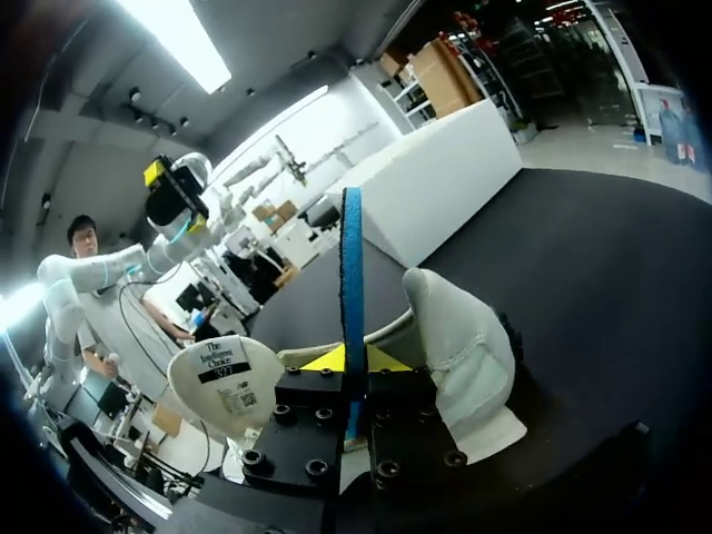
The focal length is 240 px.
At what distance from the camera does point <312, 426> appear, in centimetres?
Approximately 6.1 centimetres

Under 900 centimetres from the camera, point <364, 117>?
Yes

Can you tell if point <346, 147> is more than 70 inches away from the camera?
Yes

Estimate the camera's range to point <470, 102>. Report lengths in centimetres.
Approximately 230.0 centimetres

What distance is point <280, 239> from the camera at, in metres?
Approximately 3.623 metres

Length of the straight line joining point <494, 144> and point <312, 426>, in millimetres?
Approximately 419 millimetres

